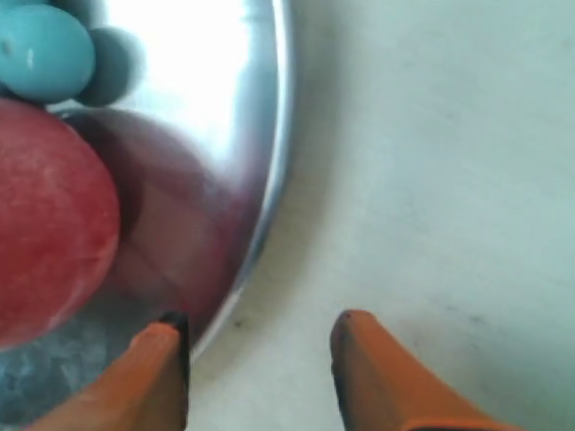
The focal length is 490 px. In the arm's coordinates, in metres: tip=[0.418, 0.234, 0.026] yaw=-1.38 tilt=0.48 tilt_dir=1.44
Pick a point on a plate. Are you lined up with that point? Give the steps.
Plate: pixel (184, 108)
Where the gripper would land: (324, 292)
Error right in the picture ≈ -0.051 m
Error up in the picture ≈ 0.058 m
Picture right, in the arm's axes = (cos(yaw), sin(yaw)) = (cos(-1.38), sin(-1.38)) = (0.190, -0.982)
Picture up, in the arm's axes = (-sin(yaw), cos(yaw)) = (0.982, 0.190)
Move = error right · picture right + error up · picture up = -0.051 · (0.190, -0.982) + 0.058 · (0.982, 0.190) = (0.047, 0.061) m
New position = tip + move = (0.418, 0.234) + (0.047, 0.061) = (0.465, 0.295) m
Length of the move = √(0.047² + 0.061²) = 0.077 m
Lined up (within 0.02 m)? 0.077 ≥ 0.02, so no
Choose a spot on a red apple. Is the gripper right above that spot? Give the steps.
Red apple: pixel (36, 208)
Where the gripper would land: (324, 292)
Error right in the picture ≈ -0.069 m
Error up in the picture ≈ 0.029 m
Picture right, in the arm's axes = (cos(yaw), sin(yaw)) = (cos(-1.38), sin(-1.38)) = (0.190, -0.982)
Picture up, in the arm's axes = (-sin(yaw), cos(yaw)) = (0.982, 0.190)
Move = error right · picture right + error up · picture up = -0.069 · (0.190, -0.982) + 0.029 · (0.982, 0.190) = (0.015, 0.073) m
New position = tip + move = (0.418, 0.234) + (0.015, 0.073) = (0.433, 0.307) m
Length of the move = √(0.015² + 0.073²) = 0.075 m
Lined up (within 0.02 m)? 0.075 ≥ 0.02, so no
